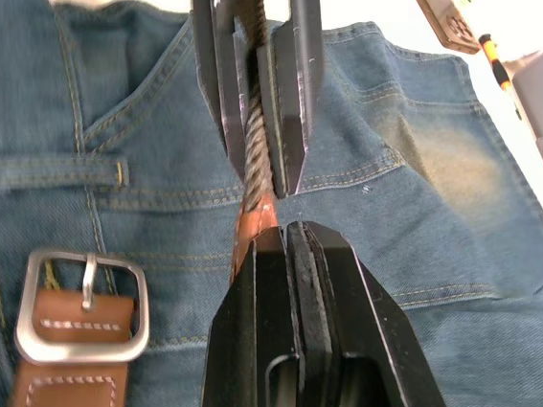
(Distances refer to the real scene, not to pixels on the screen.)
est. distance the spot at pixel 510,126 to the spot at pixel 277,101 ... 0.48 meters.
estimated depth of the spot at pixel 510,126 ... 0.47 meters.
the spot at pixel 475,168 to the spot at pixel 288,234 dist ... 0.36 meters.
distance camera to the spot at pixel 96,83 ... 0.19 meters.
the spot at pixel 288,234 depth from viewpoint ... 0.08 meters.
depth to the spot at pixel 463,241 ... 0.29 meters.
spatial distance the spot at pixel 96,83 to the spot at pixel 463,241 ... 0.27 meters.
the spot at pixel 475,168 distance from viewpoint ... 0.38 meters.
